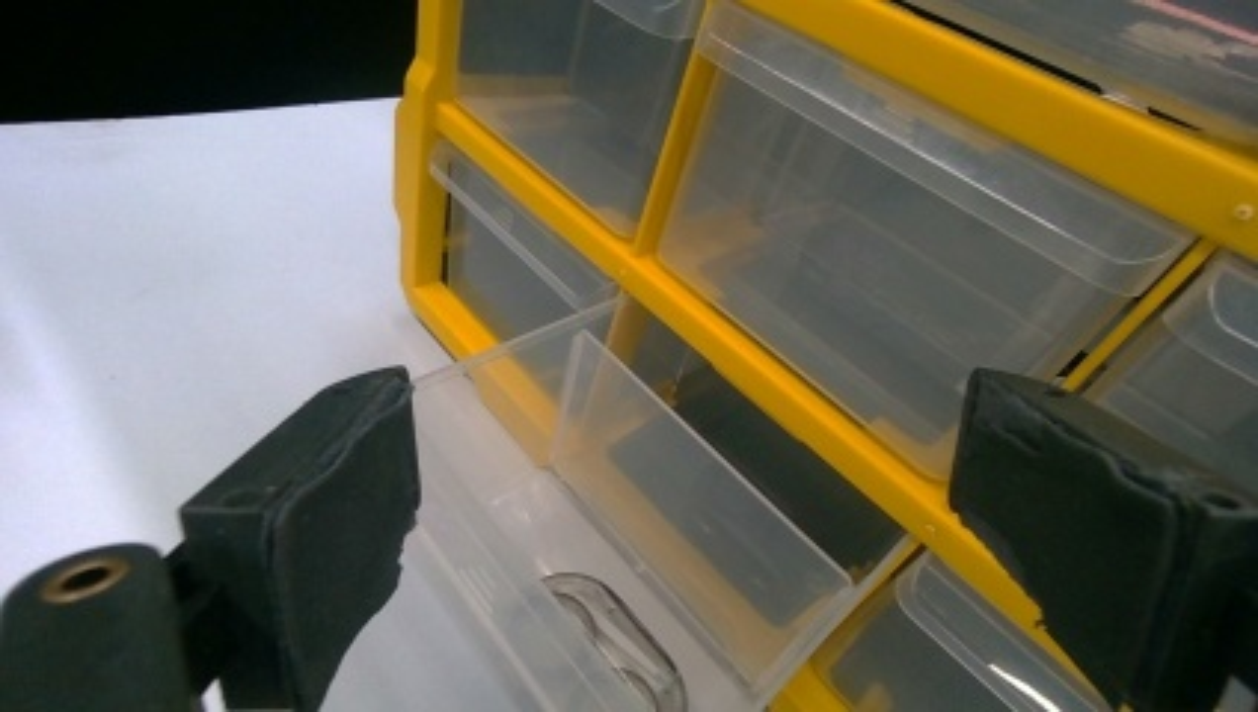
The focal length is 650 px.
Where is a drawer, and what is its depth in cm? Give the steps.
Location: (897, 244)
Edges: (689, 165), (1067, 358)
Span in pixels = √((1067 − 689)² + (358 − 165)²) = 424 px
Physical span ≈ 11.0 cm
Depth = focal length × physical span / span in pixels = 650 × 11.0 / 424 = 16.9 cm
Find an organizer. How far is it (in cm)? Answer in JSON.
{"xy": [1176, 384], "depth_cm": 12.5}
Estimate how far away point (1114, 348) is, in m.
0.13
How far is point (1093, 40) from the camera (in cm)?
12.1
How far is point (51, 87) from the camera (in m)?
0.45
